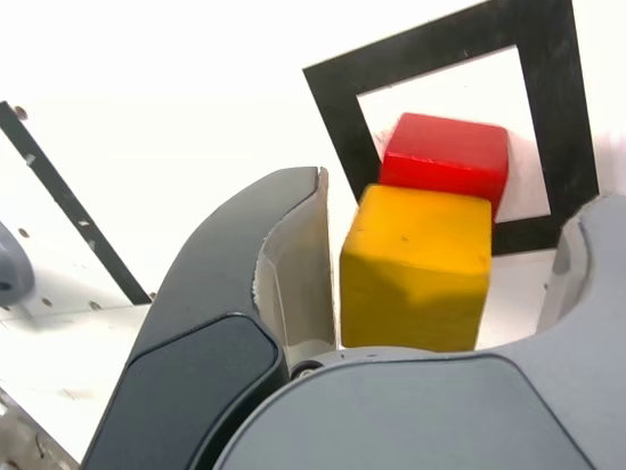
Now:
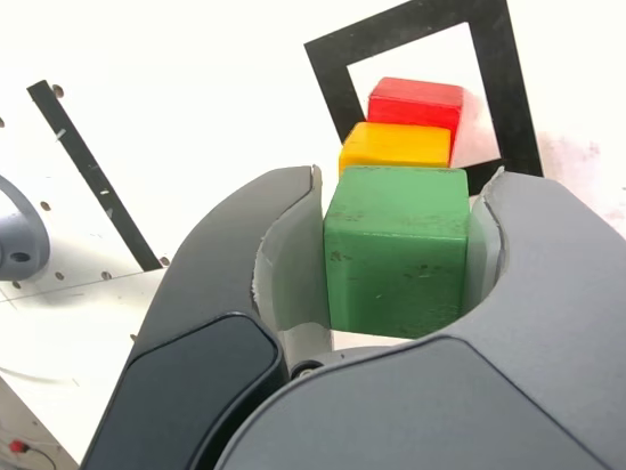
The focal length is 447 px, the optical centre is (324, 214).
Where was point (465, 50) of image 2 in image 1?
[513, 85]
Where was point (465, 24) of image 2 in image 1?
[514, 48]
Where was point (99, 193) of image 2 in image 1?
[78, 223]
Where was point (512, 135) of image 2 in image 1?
[568, 188]
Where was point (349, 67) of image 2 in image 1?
[360, 98]
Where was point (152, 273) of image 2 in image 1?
[141, 307]
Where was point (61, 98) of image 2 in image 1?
[24, 121]
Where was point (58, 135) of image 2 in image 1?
[28, 161]
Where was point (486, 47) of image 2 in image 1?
[541, 80]
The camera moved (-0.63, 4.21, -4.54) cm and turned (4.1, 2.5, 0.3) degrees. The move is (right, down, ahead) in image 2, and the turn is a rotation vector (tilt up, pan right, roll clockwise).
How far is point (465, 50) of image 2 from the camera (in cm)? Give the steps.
In image 1: (513, 85)
Lens distortion: small
Corrected for the turn = (513, 85) rotated by (-4.1, -2.5, -0.3) degrees = (487, 120)
Disparity in y = 120 − 50 = 70 px
Pixels from centre = 120 − 214 = -94 px
Depth = (focal length × move down − pixels from centre × move ahead) ÷ disparity = (447 × 4.21 − (-94) × (-4.54)) ÷ 70 = (1881.87 − 426.76) ÷ 70 = 1455.11 ÷ 70 = 20.8 cm
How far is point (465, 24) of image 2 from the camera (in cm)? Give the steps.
In image 1: (514, 48)
Lens distortion: small
Corrected for the turn = (514, 48) rotated by (-4.1, -2.5, -0.3) degrees = (487, 85)
Disparity in y = 85 − 24 = 61 px
Pixels from centre = 85 − 214 = -129 px
Depth = (focal length × move down − pixels from centre × move ahead) ÷ disparity = (447 × 4.21 − (-129) × (-4.54)) ÷ 61 = (1881.87 − 585.66) ÷ 61 = 1296.21 ÷ 61 = 21.2 cm
